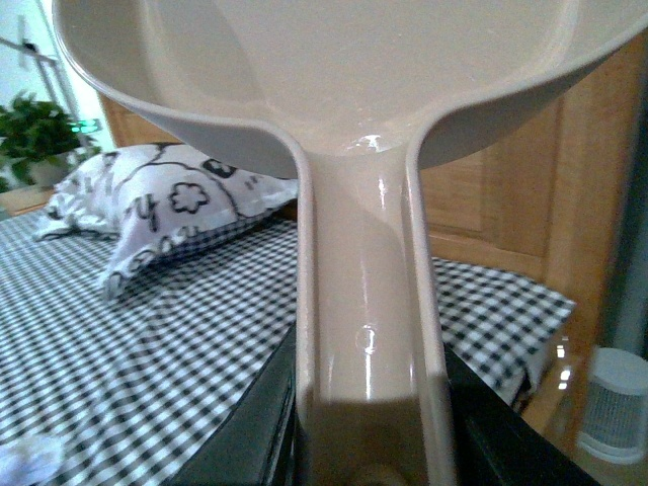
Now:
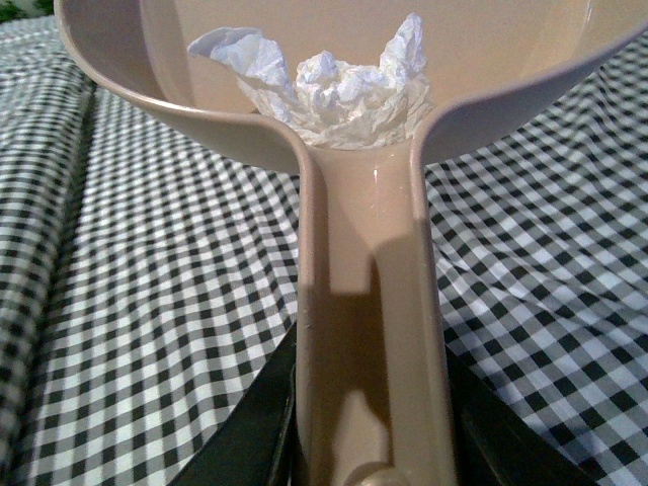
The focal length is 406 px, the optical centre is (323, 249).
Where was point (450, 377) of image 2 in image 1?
on the gripper
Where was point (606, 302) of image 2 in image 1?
hidden
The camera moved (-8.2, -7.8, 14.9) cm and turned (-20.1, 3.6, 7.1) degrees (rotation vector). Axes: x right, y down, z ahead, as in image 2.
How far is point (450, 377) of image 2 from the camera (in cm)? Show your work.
Match in image 1: it moves with the camera, so can't triangulate
Depth by eye ≈ 8.0 cm
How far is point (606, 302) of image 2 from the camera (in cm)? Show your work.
Match in image 1: hidden, so can't triangulate
Depth by eye ≈ 28.3 cm
